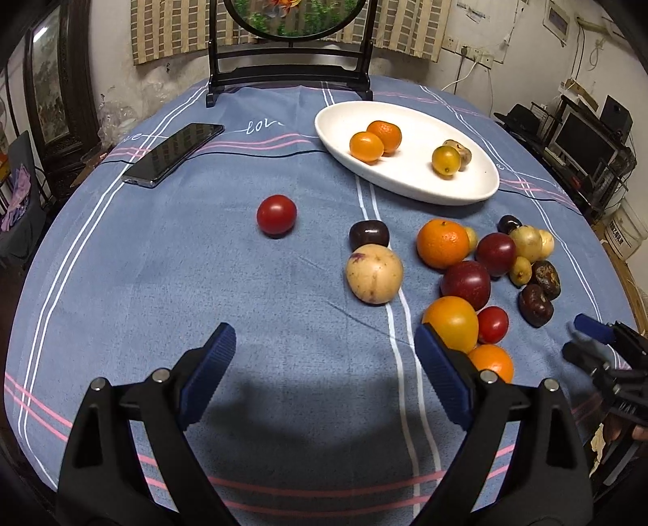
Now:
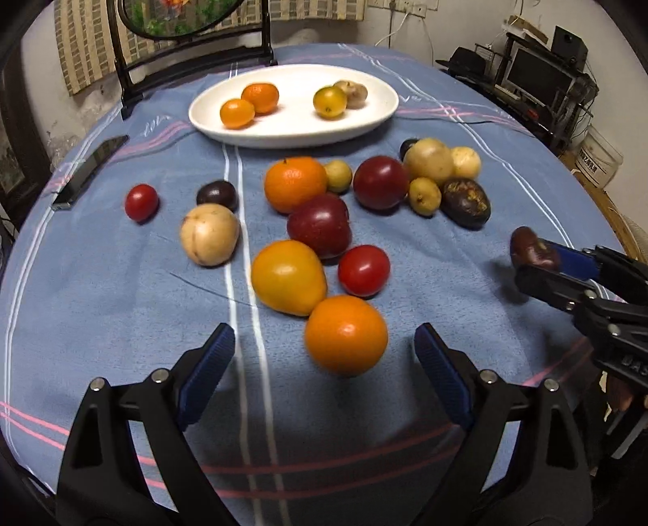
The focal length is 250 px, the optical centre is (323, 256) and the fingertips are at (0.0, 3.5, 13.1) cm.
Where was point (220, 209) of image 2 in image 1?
[394, 254]
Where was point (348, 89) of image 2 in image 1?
[459, 152]
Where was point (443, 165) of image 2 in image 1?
[535, 248]
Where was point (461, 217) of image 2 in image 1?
[541, 293]
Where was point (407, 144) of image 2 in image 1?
[505, 219]
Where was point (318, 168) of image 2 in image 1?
[465, 235]
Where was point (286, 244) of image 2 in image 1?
[459, 300]
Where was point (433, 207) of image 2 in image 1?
[525, 282]
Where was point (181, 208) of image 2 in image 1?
[322, 233]
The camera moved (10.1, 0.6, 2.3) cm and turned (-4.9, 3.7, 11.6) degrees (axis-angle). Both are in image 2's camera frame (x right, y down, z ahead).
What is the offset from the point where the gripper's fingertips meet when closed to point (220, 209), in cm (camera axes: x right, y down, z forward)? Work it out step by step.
Same point in image 1: (394, 254)
Lens distortion: too large to triangulate
Depth: about 14.7 cm
Right of the camera: about -6.6 cm
Down from the camera: about -3.0 cm
Offset = (right, down, depth) - fingertips = (-6.6, -3.0, 14.7) - (0.0, 3.5, 13.1) = (-6.6, -6.5, 1.6) cm
Between the fingers? no
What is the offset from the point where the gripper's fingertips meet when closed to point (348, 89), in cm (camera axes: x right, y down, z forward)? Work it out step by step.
Same point in image 1: (459, 152)
Lens distortion: too large to triangulate
Depth: about 25.2 cm
Right of the camera: about 3.0 cm
Down from the camera: about -20.3 cm
Offset = (right, down, depth) - fingertips = (3.0, -20.3, 25.2) - (0.0, 3.5, 13.1) = (3.0, -23.8, 12.1) cm
Between the fingers? no
